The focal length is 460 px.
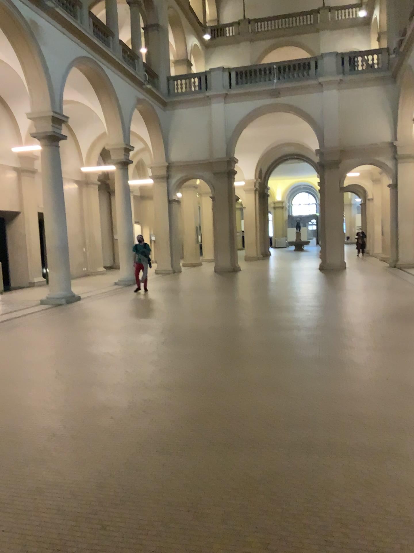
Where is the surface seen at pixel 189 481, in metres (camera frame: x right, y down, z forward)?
(-0.10, 1.32, 2.88)

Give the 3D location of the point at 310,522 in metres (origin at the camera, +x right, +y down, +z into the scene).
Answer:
(0.55, 1.34, 2.44)

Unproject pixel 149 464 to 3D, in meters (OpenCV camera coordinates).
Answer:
(-0.39, 1.31, 3.12)

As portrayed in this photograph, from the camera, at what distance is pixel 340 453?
3.16m

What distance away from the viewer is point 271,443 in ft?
11.0

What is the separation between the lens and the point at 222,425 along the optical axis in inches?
146

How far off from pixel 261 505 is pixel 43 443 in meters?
1.82

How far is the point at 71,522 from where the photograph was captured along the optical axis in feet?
8.30

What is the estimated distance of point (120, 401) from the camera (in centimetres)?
434

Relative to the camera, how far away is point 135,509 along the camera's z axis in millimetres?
2617

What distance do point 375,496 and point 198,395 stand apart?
2.06m

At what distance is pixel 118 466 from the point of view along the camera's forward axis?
311cm

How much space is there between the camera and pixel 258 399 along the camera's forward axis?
4238mm

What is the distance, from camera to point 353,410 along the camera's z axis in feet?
12.8
